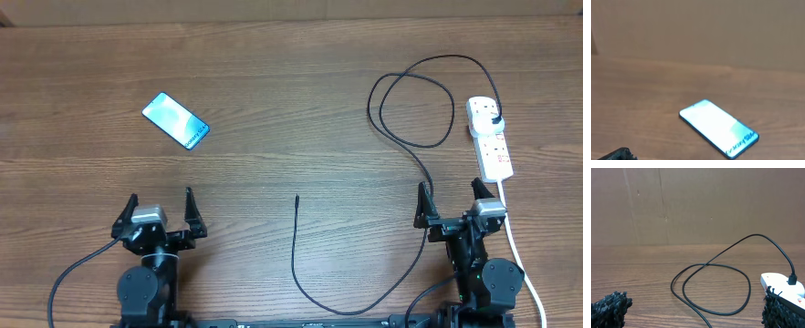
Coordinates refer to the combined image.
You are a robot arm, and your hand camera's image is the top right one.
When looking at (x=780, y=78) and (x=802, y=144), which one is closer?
(x=802, y=144)

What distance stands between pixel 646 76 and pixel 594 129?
0.217 metres

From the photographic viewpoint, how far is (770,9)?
537 millimetres

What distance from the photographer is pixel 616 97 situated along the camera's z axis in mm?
510

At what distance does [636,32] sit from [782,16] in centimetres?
44.0

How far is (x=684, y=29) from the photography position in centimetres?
62.8

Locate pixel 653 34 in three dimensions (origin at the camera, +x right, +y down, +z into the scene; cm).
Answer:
(-13.1, -13.8, 66.1)

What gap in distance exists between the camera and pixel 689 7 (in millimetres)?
593

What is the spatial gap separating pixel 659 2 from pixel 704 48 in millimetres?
179

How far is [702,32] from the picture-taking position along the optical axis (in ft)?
2.020

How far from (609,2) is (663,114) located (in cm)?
40.5

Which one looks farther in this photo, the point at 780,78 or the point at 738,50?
the point at 738,50

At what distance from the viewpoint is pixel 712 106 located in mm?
438

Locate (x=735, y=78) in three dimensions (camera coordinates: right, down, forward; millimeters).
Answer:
(106, -5, 568)

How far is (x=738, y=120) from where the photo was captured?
407mm

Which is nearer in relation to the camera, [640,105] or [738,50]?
[640,105]

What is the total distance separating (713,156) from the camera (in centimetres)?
33.2
